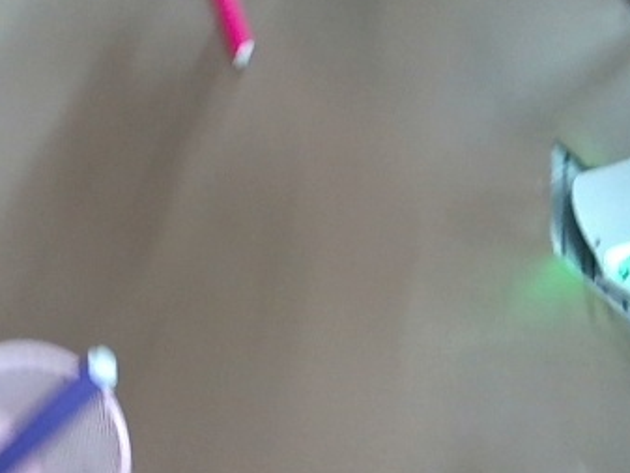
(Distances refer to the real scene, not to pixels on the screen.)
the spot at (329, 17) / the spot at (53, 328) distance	17.8 inches
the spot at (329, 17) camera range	29.0 inches
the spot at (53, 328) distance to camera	16.3 inches
